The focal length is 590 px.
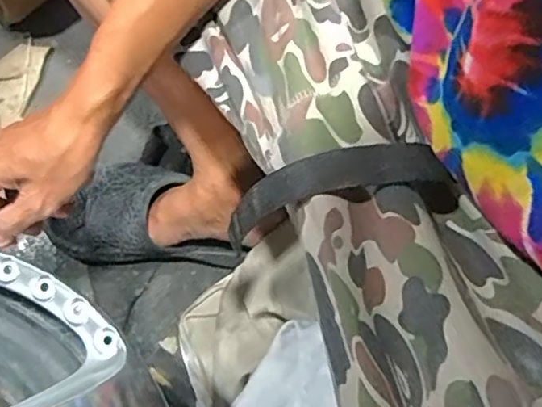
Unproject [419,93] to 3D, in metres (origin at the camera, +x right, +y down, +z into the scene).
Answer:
(0.072, -0.055, 0.298)

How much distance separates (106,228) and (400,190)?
0.401 m

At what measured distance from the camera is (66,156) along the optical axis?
1.283ft

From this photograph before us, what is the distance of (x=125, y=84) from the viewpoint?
1.269 feet

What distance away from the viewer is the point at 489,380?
26.2 cm

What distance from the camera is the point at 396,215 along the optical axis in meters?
0.301

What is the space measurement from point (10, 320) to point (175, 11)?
29.3 cm

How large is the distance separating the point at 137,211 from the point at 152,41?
0.266 meters

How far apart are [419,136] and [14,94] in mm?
574

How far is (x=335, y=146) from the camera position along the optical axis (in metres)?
0.336

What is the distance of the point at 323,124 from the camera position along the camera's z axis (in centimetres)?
33.9

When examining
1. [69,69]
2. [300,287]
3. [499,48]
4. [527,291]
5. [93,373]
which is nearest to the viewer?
[499,48]

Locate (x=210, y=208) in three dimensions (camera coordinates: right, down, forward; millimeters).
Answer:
(-63, 5, 594)

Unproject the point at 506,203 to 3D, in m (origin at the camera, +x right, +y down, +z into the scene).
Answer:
(0.099, -0.001, 0.264)

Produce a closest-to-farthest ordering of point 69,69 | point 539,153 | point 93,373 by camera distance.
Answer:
point 539,153 → point 93,373 → point 69,69

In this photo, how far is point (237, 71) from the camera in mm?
404

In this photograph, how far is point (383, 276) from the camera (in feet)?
0.991

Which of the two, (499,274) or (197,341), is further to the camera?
(197,341)

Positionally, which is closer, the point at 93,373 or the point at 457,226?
the point at 457,226

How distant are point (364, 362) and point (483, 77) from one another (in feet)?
0.443

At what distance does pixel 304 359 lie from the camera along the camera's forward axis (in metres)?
0.555

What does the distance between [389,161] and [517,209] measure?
6.8 centimetres

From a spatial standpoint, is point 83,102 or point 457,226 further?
point 83,102
